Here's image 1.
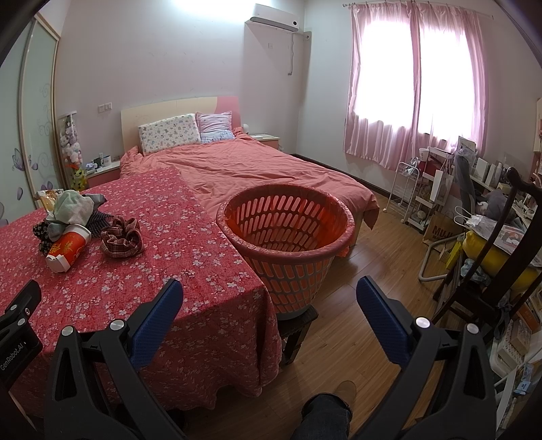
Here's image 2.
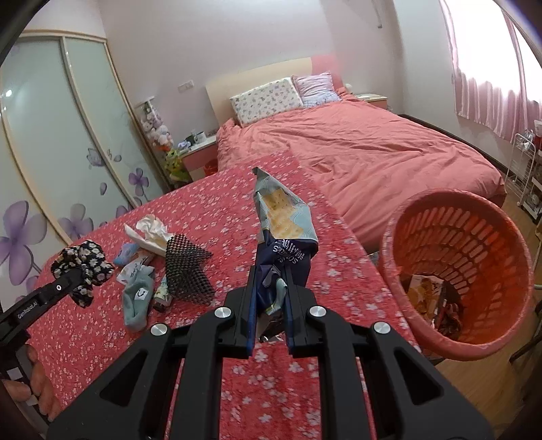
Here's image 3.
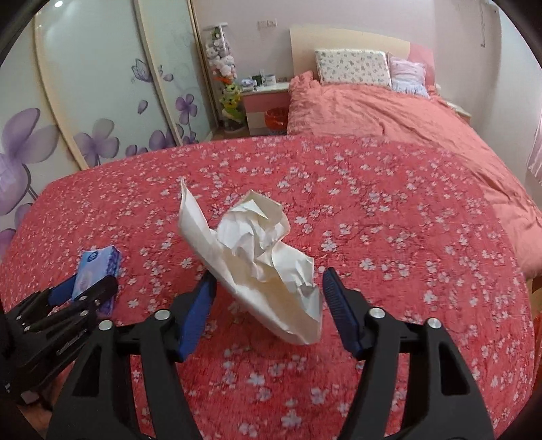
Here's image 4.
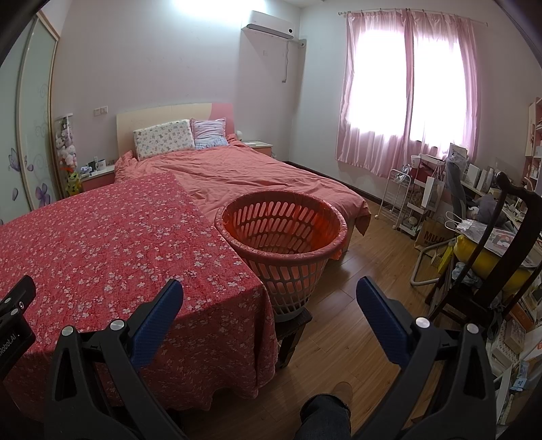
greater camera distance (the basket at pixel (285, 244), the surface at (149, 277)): the basket at pixel (285, 244)
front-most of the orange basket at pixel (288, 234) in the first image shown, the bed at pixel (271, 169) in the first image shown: the orange basket
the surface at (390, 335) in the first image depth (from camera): 0.07 m
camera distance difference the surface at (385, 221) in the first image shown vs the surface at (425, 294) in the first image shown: 0.76 m
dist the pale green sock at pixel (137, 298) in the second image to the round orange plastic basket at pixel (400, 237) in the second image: 0.39 m
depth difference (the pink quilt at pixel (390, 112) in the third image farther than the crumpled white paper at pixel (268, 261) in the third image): 0.87 m
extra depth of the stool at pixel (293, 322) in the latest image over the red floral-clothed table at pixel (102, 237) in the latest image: 0.20 m
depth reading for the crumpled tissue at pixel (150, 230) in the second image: 0.30 m
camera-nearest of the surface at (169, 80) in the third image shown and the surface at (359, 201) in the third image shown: the surface at (359, 201) in the third image shown
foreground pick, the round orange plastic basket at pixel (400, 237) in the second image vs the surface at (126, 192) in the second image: the round orange plastic basket at pixel (400, 237) in the second image
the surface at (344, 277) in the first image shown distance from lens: 1.19 m
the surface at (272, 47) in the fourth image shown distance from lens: 2.28 m
